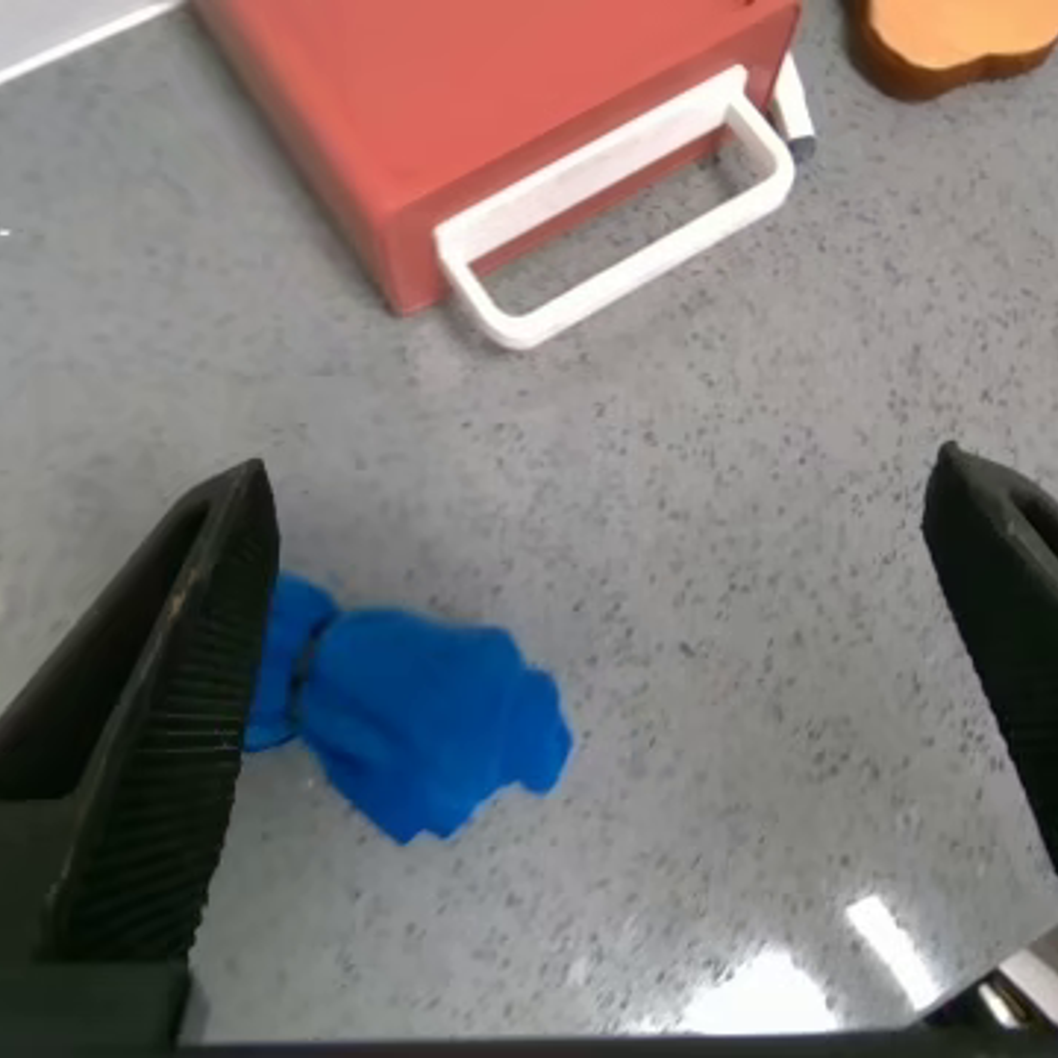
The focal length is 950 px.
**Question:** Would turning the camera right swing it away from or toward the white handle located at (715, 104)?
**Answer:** toward

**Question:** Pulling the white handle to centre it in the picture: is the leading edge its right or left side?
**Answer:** left

